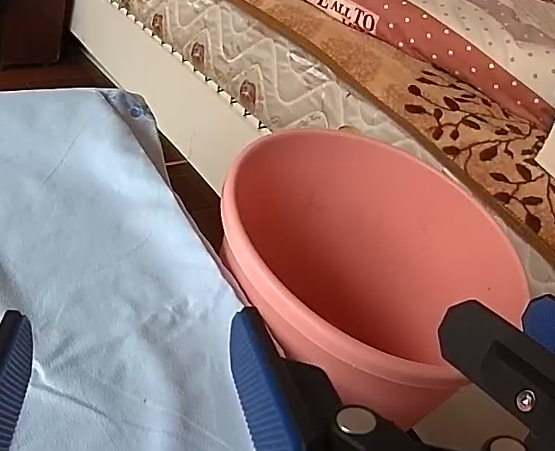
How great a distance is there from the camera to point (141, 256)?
303 millimetres

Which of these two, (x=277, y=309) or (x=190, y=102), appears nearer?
(x=277, y=309)

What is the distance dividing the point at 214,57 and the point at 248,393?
903 millimetres

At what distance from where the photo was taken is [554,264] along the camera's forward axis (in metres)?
0.552

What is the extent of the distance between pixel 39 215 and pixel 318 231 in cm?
24.4

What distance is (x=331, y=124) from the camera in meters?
0.773

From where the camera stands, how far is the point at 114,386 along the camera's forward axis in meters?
0.234

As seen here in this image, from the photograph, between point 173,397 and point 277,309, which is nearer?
point 173,397

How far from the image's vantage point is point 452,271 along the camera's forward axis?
425mm

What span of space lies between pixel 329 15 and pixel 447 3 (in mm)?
186

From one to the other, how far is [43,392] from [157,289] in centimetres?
9.1

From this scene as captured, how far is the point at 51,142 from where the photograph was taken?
343 millimetres

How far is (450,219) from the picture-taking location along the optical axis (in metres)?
0.425

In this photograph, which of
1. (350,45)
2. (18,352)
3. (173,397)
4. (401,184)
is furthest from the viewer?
(350,45)

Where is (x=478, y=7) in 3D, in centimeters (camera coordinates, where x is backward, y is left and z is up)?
(-71.8, -32.2, 31.3)

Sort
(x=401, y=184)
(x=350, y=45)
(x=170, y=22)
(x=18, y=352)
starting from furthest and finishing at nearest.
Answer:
(x=170, y=22)
(x=350, y=45)
(x=401, y=184)
(x=18, y=352)

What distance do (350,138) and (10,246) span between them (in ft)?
0.889

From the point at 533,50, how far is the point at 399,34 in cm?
20.0

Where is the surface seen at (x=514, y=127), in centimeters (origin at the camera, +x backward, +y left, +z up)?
(-65.3, -32.4, 12.0)

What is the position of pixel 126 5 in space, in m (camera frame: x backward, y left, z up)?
(-1.115, 0.331, 0.510)

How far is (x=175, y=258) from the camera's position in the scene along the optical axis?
12.01 inches

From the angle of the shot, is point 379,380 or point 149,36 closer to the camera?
point 379,380

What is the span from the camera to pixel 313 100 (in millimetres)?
787
